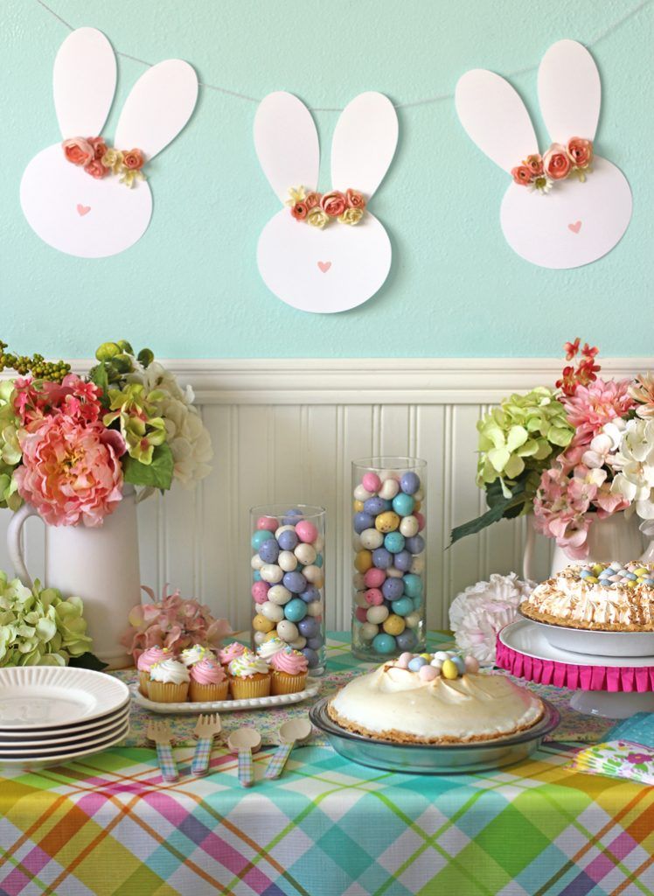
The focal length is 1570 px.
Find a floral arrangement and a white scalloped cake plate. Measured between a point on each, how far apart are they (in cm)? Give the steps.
Floral arrangement: pixel (172, 625), depth ≈ 176.0 cm
White scalloped cake plate: pixel (228, 703), depth ≈ 161.4 cm
Gap across the image ≈ 9.7 cm
Depth gap = 176.0 − 161.4 = 14.6 cm
Straight-line distance = √(gap across the image² + depth gap²) = √(9.7² + 14.6²) = 17.5 cm
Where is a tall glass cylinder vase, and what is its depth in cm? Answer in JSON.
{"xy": [388, 556], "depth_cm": 178.8}
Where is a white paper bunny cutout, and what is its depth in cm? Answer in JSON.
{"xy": [85, 115], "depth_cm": 194.4}
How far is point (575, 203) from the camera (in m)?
1.96
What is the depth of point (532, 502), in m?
1.82
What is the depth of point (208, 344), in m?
1.98
